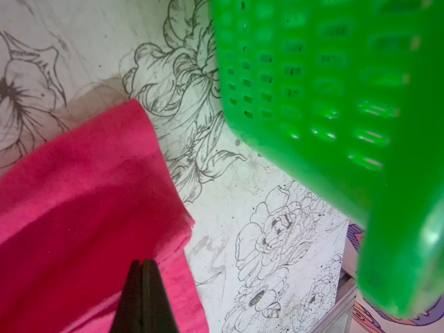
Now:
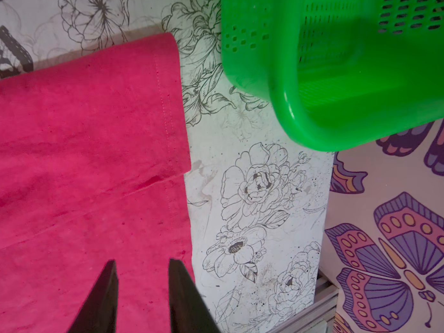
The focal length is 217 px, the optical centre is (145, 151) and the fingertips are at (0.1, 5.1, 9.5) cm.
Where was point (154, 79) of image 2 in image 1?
[120, 171]
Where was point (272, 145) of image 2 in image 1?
[292, 183]
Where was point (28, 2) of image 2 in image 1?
out of view
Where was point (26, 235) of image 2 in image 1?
out of view
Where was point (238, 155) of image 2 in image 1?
[252, 210]
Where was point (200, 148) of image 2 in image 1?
[205, 223]
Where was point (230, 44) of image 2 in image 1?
[228, 93]
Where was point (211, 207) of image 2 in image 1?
[225, 276]
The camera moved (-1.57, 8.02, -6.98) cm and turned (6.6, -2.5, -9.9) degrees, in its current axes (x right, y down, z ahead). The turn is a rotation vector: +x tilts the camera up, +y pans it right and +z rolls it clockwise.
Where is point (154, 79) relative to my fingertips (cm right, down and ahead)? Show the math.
Same point in image 1: (120, 171)
Lens distortion: small
With the camera's turn undone = (120, 171) rotated by (-6.6, 2.5, 9.9) degrees = (124, 192)
Shift in y = 192 - 79 = 113 px
Pixels from centre = 192 - 151 = 41 px
Depth = (focal length · move down - pixels from centre · move ahead) / shift = (217 · 8.02 - 41 · (-6.98)) / 113 = (1740.34 - (-286.18)) / 113 = 2026.52 / 113 = 17.9 cm
Right of the camera ≈ 0.7 cm
Down from the camera ≈ -5.5 cm
From the fingertips = (right, down, depth) - fingertips = (0.7, -5.5, 17.9) - (0.1, 5.1, 9.5) = (0.6, -10.6, 8.4) cm
Is that point where the fingertips would close? no
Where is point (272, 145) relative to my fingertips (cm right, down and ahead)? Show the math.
Same point in image 1: (292, 183)
Lens distortion: small
With the camera's turn undone = (292, 183) rotated by (-6.6, 2.5, 9.9) degrees = (301, 238)
Shift in y = 238 - 145 = 93 px
Pixels from centre = 238 - 151 = 87 px
Depth = (focal length · move down - pixels from centre · move ahead) / shift = (217 · 8.02 - 87 · (-6.98)) / 93 = (1740.34 - (-607.26)) / 93 = 2347.6 / 93 = 25.2 cm
Right of the camera = (x - centre x) · depth / focal length = (272 - 145) · 25.2 / 217 = 14.7 cm
Down from the camera = (y - centre y) · depth / focal length = (145 - 151) · 25.2 / 217 = -0.7 cm
From the fingertips = (right, down, depth) - fingertips = (14.7, -0.7, 25.2) - (0.1, 5.1, 9.5) = (14.6, -5.8, 15.7) cm
Is that point where the fingertips would close? no
